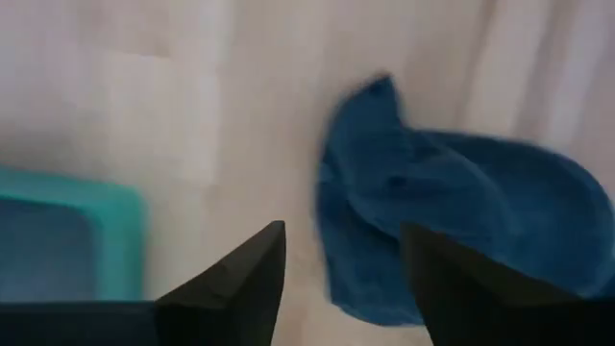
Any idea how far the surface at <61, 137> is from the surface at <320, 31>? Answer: Roughly 24.1 cm in a straight line.
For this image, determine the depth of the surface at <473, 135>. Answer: Close to 25.1 cm.
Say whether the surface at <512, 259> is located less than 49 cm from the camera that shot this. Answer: yes
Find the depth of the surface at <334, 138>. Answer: I'd estimate 23.1 cm.
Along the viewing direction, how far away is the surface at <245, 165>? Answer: Roughly 27.0 cm.
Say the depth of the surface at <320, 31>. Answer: The surface at <320, 31> sits about 24.1 cm away.
